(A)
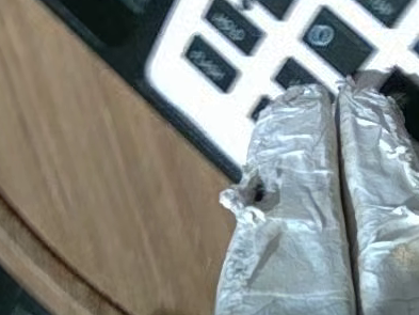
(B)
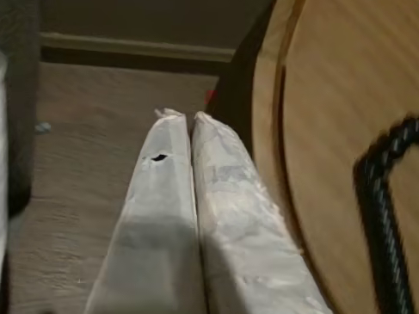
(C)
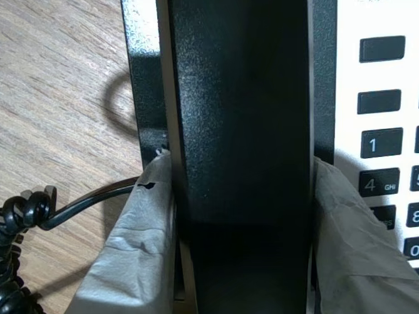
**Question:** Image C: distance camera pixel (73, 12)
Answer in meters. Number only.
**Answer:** 0.184

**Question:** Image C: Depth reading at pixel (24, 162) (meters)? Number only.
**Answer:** 0.191

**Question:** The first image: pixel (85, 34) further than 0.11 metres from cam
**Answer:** Yes

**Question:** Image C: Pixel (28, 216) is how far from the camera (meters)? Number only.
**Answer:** 0.175

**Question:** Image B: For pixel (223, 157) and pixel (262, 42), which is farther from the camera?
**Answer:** pixel (262, 42)

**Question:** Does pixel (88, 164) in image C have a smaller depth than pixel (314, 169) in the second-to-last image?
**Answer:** Yes

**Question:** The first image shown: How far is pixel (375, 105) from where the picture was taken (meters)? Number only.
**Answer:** 0.109

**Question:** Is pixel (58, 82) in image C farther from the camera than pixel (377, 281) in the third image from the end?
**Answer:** Yes

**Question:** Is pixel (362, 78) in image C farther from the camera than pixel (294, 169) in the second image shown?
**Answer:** No

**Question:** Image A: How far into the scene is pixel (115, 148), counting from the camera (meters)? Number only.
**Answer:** 0.230

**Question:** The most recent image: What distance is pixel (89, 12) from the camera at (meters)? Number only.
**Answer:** 0.183

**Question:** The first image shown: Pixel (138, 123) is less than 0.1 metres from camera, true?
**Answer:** No

